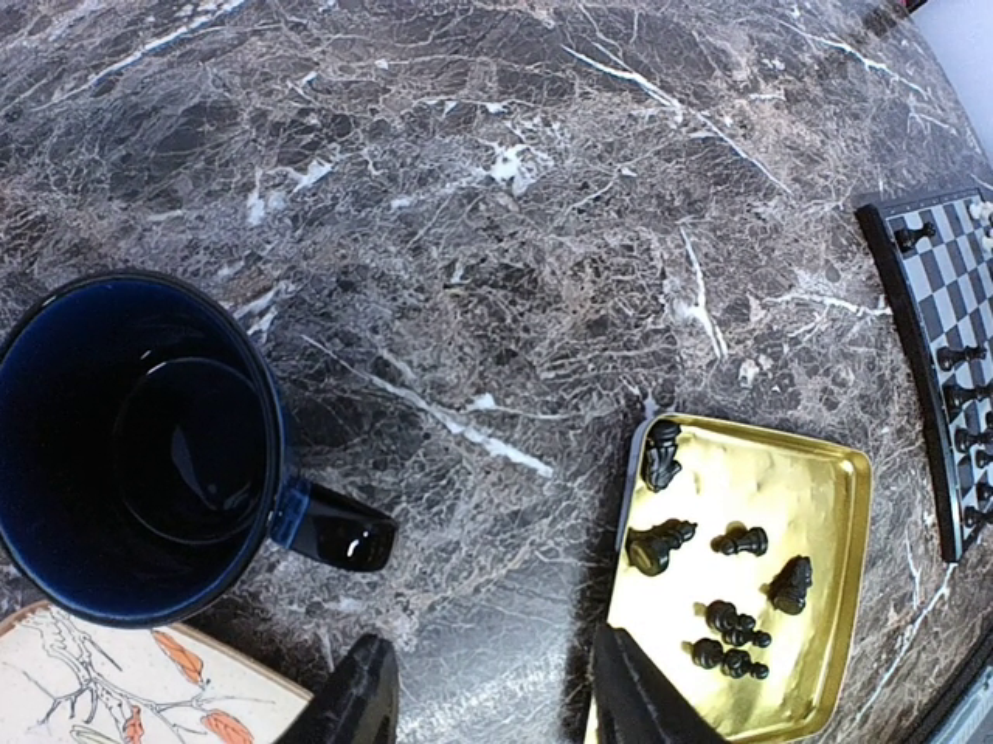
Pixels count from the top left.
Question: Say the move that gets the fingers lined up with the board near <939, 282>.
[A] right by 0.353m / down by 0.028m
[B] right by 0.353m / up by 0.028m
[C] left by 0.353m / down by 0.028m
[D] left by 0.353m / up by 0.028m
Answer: [B]

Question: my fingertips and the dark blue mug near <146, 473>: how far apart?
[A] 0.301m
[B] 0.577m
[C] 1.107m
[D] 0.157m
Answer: [D]

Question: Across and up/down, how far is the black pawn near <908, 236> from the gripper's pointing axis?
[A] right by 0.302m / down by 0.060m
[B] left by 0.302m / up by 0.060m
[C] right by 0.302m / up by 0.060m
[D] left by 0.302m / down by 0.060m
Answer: [C]

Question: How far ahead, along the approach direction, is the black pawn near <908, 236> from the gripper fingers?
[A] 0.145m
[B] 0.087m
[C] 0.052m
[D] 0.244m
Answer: [D]

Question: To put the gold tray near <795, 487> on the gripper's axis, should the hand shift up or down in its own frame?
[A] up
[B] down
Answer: [B]

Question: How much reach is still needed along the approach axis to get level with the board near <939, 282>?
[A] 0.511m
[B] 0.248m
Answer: [B]

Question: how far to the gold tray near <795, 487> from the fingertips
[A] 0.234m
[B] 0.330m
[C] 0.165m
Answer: [A]

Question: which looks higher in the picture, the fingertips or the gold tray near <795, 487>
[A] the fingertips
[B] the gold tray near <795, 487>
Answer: [B]

